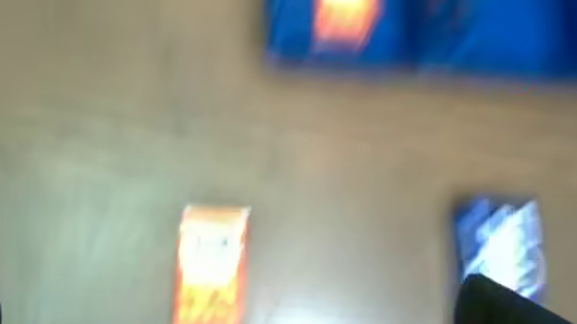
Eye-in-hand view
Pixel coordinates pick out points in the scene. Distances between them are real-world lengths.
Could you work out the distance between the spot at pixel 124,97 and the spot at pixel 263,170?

about 0.096 m

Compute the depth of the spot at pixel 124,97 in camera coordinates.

about 0.283 m

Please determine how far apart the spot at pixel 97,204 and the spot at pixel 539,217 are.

about 0.265 m

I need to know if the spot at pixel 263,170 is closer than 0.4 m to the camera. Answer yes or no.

yes

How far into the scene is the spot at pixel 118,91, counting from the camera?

about 0.283 m

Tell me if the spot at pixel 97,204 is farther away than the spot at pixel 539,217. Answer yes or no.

no

